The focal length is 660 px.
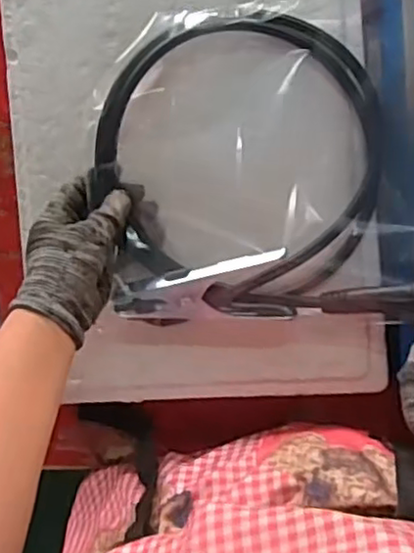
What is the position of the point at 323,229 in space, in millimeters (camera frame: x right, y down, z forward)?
(83, -35, 481)

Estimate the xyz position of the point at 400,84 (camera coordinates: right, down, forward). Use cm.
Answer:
(14.3, -14.4, 48.9)

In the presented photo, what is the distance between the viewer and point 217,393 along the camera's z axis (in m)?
0.54

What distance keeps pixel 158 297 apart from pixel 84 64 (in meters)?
0.19

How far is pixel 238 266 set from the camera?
1.555 feet

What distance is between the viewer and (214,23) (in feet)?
1.58

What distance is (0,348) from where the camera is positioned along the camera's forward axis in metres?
0.42

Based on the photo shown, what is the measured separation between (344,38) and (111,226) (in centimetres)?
22.3

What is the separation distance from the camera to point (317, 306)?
49.9 cm

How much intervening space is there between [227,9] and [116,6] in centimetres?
8.8

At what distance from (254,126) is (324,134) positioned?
52 millimetres

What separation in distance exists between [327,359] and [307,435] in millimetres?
72

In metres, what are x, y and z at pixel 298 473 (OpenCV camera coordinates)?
(0.056, 0.122, 0.431)

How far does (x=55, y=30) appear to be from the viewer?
1.662 ft

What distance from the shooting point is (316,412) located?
22.47 inches

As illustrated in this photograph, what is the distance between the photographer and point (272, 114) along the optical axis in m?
0.49

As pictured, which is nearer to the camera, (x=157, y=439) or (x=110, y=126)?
(x=110, y=126)

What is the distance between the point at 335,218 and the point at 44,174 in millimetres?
230

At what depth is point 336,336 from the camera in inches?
20.42

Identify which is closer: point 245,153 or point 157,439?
point 245,153
